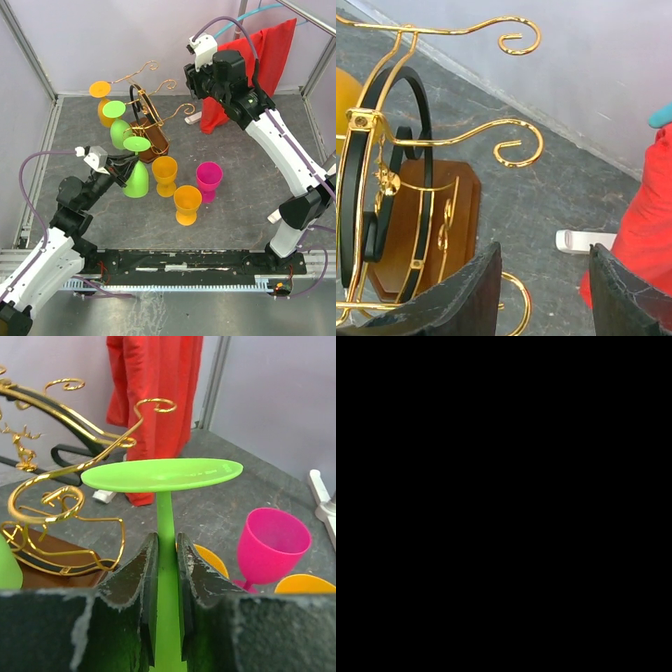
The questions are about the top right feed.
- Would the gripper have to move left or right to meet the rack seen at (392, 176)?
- left
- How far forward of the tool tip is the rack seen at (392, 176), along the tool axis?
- 14.9 centimetres
